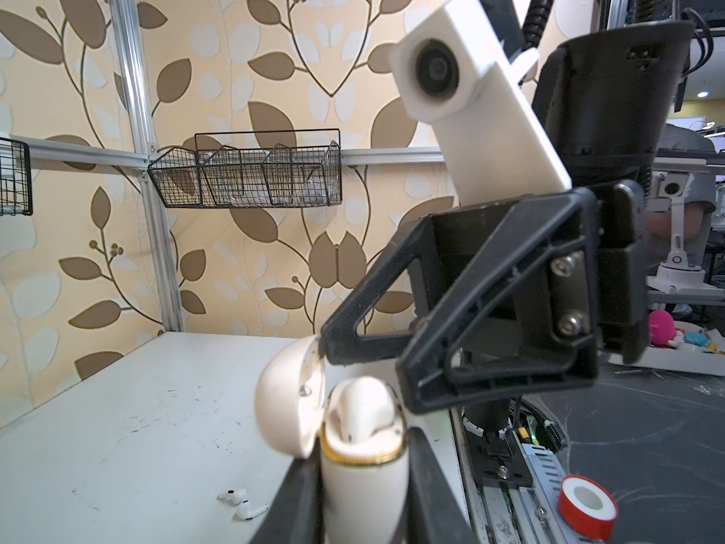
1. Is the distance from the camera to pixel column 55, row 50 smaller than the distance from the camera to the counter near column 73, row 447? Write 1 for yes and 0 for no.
0
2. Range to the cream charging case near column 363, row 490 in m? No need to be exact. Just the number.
0.07
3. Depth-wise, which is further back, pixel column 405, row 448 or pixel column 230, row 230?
pixel column 230, row 230
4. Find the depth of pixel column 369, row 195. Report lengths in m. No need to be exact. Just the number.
0.71
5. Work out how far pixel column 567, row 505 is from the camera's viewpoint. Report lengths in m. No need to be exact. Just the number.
0.32
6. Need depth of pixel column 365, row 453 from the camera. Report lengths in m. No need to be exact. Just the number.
0.07
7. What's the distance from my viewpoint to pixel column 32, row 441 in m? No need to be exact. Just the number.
0.45
